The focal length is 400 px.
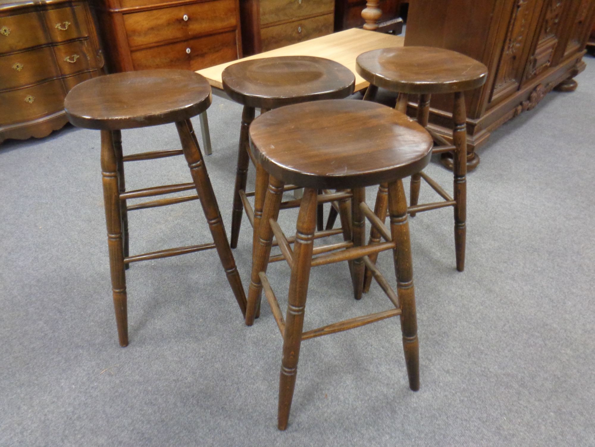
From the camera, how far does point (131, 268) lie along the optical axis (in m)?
1.59

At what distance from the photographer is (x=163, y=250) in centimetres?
125

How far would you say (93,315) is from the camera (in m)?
1.39

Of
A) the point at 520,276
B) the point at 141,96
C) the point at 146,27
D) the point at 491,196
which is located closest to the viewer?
the point at 141,96

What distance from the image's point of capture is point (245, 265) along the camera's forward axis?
1.59m

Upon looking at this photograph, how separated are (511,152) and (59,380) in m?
2.42

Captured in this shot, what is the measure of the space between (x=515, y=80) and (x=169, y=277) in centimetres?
210

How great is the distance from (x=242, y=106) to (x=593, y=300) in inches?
92.3

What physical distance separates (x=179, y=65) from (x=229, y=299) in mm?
2270

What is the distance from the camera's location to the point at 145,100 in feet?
3.30

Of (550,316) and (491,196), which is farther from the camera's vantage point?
(491,196)

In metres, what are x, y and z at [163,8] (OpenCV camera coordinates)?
(-0.93, -1.49, 2.78)

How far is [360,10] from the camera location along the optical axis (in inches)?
163

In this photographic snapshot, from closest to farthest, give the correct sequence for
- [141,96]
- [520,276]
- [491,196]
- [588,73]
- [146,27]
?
1. [141,96]
2. [520,276]
3. [491,196]
4. [146,27]
5. [588,73]

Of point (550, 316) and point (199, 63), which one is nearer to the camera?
point (550, 316)

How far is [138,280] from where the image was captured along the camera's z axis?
60.3 inches

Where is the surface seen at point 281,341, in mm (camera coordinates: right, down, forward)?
(-53, 385, 1308)

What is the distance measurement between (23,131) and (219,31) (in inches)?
62.5

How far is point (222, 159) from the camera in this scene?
2.28 m

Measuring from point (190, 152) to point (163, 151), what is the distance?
0.30 meters

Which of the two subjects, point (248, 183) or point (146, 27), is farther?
point (146, 27)

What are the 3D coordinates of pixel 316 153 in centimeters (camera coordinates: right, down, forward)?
(4, -14, 79)

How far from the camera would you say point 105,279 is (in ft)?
5.03
